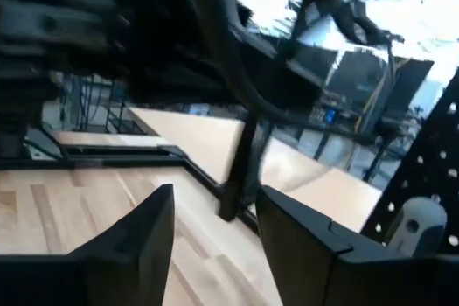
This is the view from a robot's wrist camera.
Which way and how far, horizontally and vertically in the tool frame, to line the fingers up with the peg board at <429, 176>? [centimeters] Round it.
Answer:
The gripper should go 21 cm to the right and 6 cm down.
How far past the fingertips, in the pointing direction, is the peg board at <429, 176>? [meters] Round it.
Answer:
Estimated 0.14 m.
